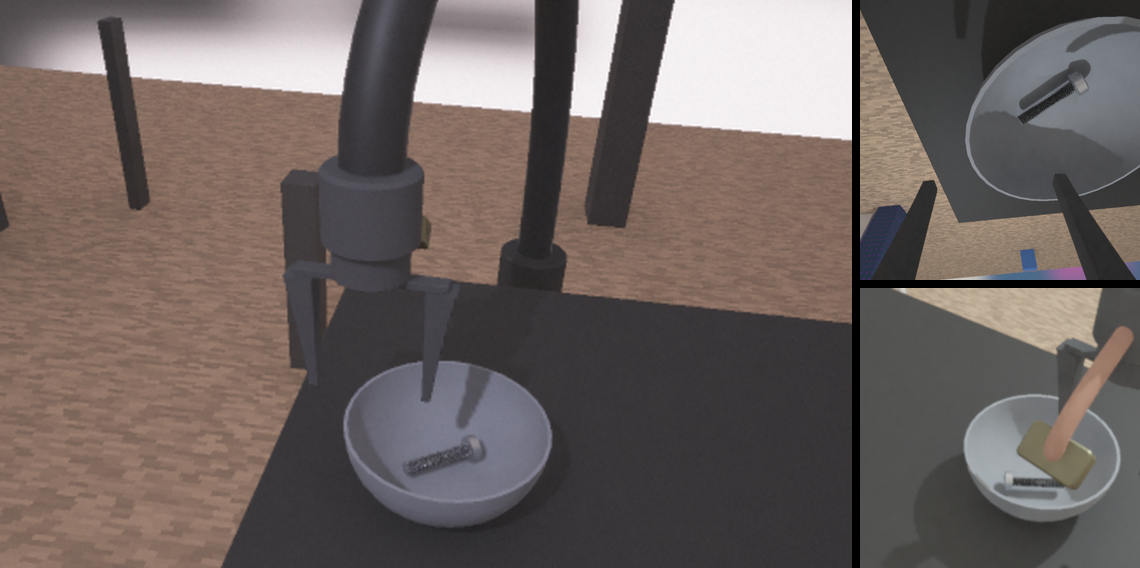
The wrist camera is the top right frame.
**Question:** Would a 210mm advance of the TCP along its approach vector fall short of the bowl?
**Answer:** No.

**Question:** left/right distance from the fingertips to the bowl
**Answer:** Right: 101mm.

